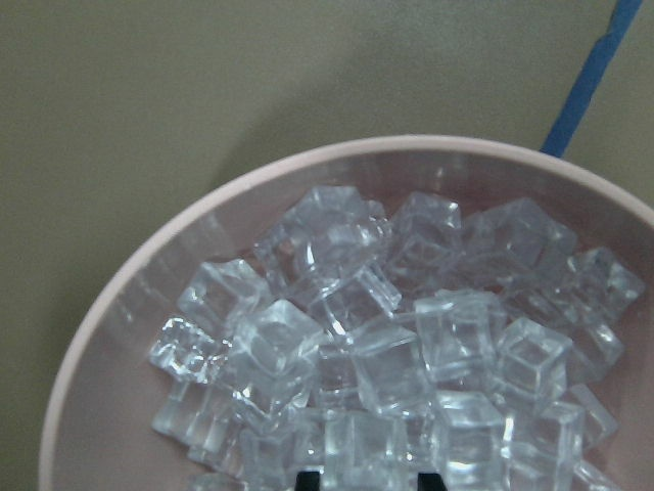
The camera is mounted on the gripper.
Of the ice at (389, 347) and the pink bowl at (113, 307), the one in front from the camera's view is the pink bowl.
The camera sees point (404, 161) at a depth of 125 millimetres.
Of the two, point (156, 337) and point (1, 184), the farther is point (1, 184).
